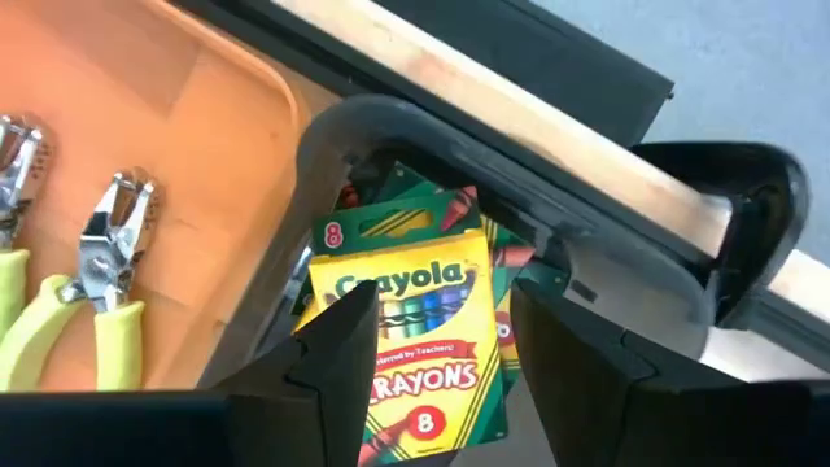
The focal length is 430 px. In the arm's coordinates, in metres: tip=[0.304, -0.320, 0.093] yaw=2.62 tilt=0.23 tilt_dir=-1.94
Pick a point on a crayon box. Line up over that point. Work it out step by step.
Crayon box: at (407, 241)
Going straight down, the gripper lands at: (447, 263)
Offset right in the image ≈ -0.016 m
Offset up in the image ≈ 0.007 m
Image right, in the arm's axes = (cos(yaw), sin(yaw)) = (cos(2.62), sin(2.62)) = (-0.867, 0.498)
Image up, in the arm's axes = (-sin(yaw), cos(yaw)) = (-0.498, -0.867)
Move = offset right × image right + offset up × image up = -0.016 × (-0.867, 0.498) + 0.007 × (-0.498, -0.867) = (0.010, -0.014) m
New position = tip + move = (0.304, -0.320) + (0.010, -0.014) = (0.314, -0.334) m
Distance to move = √(0.010² + (-0.014)²) = 0.017 m
Lined up before moving (within 0.02 m)? 0.017 < 0.02, so yes
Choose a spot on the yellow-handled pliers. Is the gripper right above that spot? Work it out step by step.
Yellow-handled pliers: at (117, 232)
Going straight down, the gripper lands at: (447, 263)
Offset right in the image ≈ -0.153 m
Offset up in the image ≈ 0.007 m
Image right, in the arm's axes = (cos(yaw), sin(yaw)) = (cos(2.62), sin(2.62)) = (-0.867, 0.498)
Image up, in the arm's axes = (-sin(yaw), cos(yaw)) = (-0.498, -0.867)
Move = offset right × image right + offset up × image up = -0.153 × (-0.867, 0.498) + 0.007 × (-0.498, -0.867) = (0.129, -0.082) m
New position = tip + move = (0.304, -0.320) + (0.129, -0.082) = (0.433, -0.402) m
Distance to move = √(0.129² + (-0.082)²) = 0.153 m
Lined up (within 0.02 m)? 0.153 ≥ 0.02, so no
